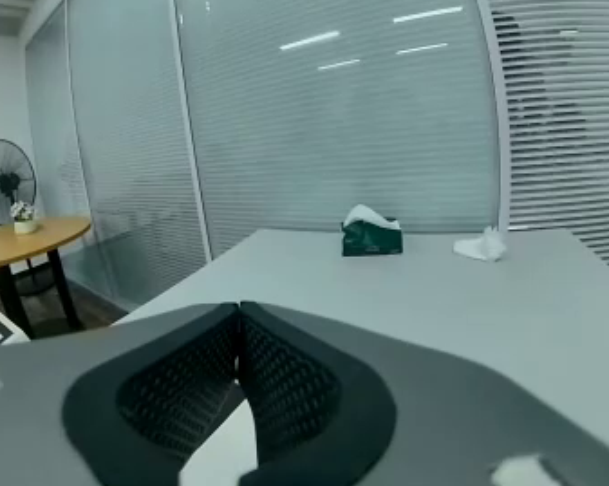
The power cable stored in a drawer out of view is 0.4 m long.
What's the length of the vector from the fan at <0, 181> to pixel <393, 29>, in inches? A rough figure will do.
Approx. 111 in.
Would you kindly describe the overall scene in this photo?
The photo shows an indoor room, seemingly an office, with a pale table in front of large partition panels and blinds. A tissue box and a crumpled white item rest on the table, while a round wooden-topped table with a small potted plant and a fan stand to the left. Dark gripper fingers with a textured inner surface fill the lower part of the view.
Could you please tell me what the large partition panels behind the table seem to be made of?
They seem to be made of glass, with slatted blinds visible through or behind them.
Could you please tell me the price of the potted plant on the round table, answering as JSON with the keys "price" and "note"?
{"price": null, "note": "The price can't be determined from the photo."}
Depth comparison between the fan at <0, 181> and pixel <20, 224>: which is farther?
The fan at <0, 181>.
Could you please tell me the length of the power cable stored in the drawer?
The power cable in the drawer is 0.4 m long.
